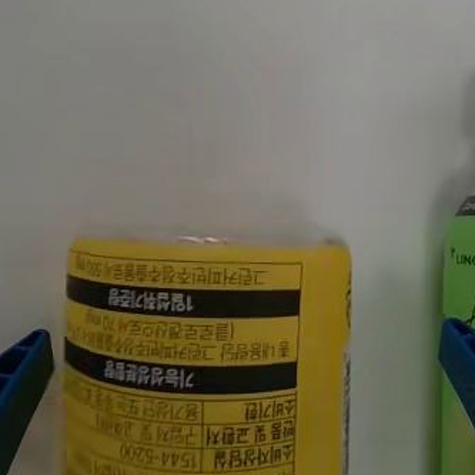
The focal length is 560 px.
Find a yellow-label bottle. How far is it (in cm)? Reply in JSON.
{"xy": [206, 435], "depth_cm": 9.6}
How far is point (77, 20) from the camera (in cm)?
15.4
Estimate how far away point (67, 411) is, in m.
0.110
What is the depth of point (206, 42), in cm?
16.8
